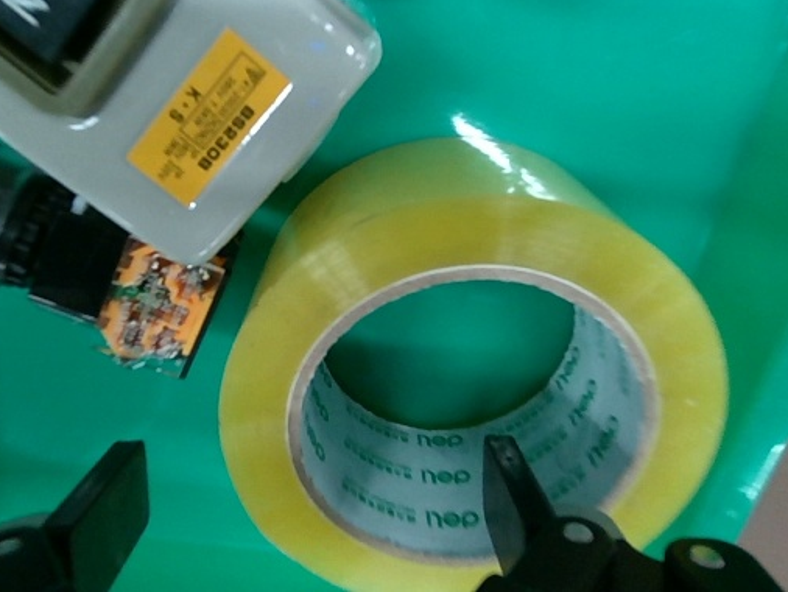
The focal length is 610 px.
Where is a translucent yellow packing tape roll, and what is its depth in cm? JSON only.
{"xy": [369, 499], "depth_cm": 15.8}
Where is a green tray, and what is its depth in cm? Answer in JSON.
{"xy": [650, 39], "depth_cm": 14.7}
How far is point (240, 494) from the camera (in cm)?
13.9
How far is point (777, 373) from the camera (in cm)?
15.6
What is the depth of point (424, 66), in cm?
14.9
